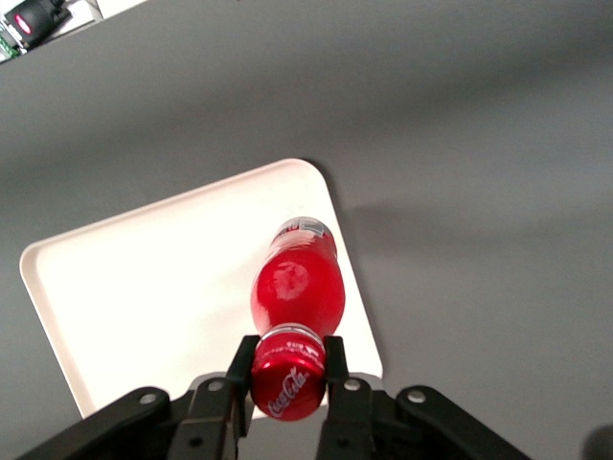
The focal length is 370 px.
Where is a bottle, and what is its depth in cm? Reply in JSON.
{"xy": [299, 289], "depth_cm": 17.0}
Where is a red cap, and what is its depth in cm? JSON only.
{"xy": [288, 371], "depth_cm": 12.1}
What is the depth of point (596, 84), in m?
0.326
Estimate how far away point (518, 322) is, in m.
0.371
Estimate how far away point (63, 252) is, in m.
0.417
